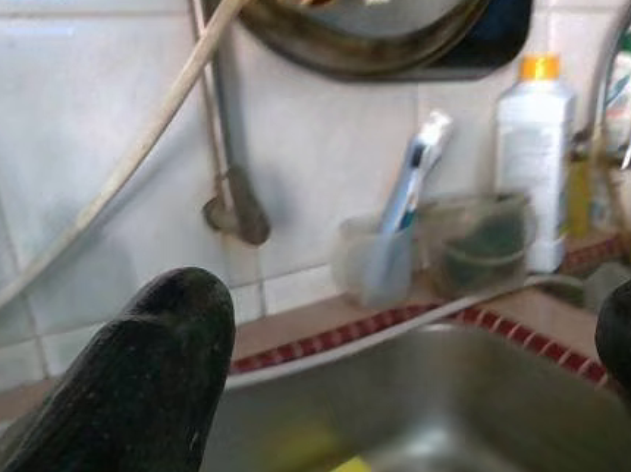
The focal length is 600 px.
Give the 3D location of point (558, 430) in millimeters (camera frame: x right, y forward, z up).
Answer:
(204, 469, -163)

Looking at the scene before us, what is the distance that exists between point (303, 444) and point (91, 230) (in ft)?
0.829

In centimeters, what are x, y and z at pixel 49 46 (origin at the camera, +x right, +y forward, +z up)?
(-18.6, 44.1, 13.4)

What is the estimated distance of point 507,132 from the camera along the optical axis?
1.951 feet

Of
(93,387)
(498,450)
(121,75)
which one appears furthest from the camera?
(498,450)

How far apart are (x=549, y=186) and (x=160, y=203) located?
378mm

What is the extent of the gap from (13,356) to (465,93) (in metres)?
0.491

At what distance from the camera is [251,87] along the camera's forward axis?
0.514 m

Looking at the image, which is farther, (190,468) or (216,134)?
(216,134)

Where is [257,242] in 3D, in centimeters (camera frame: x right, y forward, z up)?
(-4.5, 47.6, -0.5)

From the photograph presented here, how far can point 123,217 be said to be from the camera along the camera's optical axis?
0.490 meters

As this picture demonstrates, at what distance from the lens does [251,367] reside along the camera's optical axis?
491 mm

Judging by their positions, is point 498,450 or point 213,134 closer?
point 213,134

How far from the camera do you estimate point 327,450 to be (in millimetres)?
533

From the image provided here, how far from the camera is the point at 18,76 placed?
0.437 metres

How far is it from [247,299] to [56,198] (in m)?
0.184

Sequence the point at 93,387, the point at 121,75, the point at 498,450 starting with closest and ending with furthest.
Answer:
1. the point at 93,387
2. the point at 121,75
3. the point at 498,450

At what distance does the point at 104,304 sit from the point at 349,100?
283mm

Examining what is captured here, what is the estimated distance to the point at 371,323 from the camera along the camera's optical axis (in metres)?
0.545

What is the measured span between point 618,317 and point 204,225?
45.5 cm

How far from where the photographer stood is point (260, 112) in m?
0.523

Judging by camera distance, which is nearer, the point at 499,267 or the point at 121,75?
the point at 121,75

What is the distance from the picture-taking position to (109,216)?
1.590 feet
